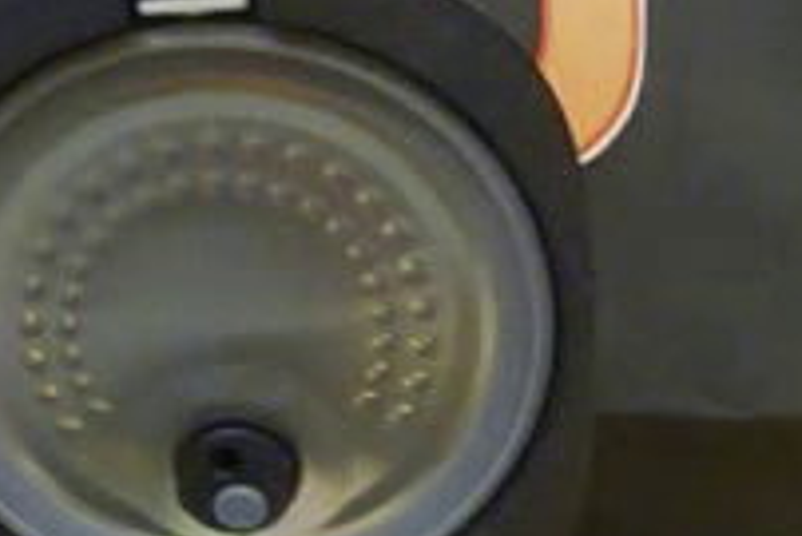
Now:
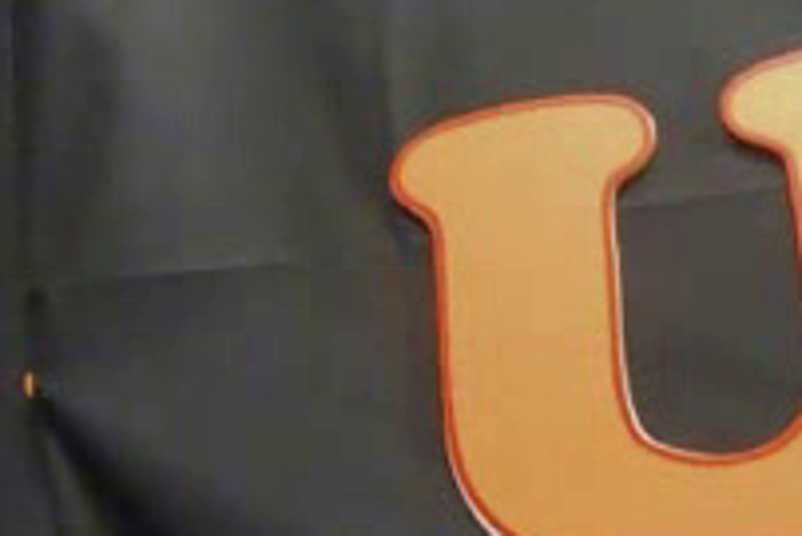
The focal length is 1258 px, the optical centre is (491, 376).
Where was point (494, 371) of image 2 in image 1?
hidden
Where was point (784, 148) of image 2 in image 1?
out of view
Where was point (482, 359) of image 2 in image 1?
hidden
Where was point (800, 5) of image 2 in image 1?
out of view
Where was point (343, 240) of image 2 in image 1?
out of view
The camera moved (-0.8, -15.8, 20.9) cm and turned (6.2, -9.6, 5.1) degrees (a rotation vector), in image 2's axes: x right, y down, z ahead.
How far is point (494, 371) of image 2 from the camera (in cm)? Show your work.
In image 1: hidden, so can't triangulate
Depth by eye ≈ 64.2 cm
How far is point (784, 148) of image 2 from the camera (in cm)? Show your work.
In image 1: out of view, so can't triangulate
Depth by eye ≈ 58.6 cm
